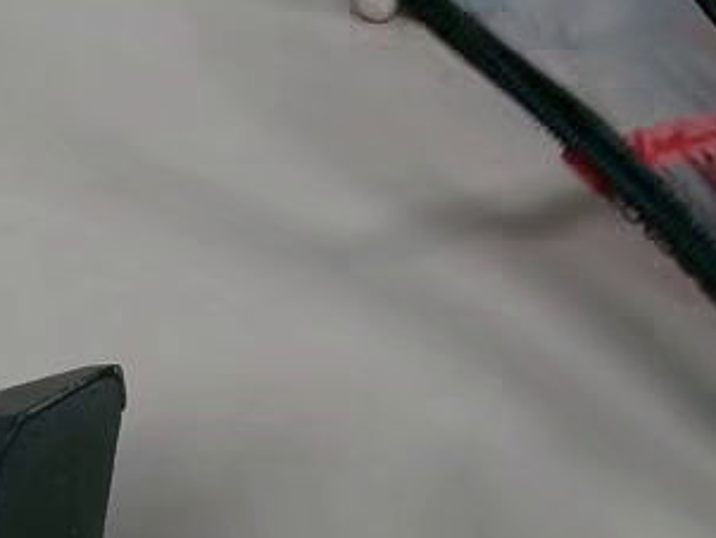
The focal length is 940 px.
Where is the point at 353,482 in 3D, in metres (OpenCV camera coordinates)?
(-0.001, 0.035, 0.154)

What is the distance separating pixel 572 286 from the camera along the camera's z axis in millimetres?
207

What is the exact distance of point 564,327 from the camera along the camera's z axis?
19.6 centimetres

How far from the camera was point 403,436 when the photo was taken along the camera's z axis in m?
0.164

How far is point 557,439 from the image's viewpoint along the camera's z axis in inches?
6.81

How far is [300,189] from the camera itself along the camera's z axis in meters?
0.210

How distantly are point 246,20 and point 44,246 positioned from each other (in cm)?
10.6

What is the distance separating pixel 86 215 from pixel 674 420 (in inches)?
4.84

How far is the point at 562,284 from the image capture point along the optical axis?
0.680 ft

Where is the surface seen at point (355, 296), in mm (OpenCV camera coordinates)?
(0, 6, 188)

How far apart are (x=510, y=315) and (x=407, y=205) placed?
0.037 metres

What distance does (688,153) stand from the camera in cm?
17.0

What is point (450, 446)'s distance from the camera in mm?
165

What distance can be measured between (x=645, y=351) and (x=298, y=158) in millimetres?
88

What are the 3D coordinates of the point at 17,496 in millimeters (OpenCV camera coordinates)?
(-27, 18, 73)

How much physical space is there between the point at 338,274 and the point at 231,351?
0.106 ft

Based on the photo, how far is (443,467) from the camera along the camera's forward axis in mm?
161

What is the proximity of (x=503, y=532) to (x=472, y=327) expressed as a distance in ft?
0.156
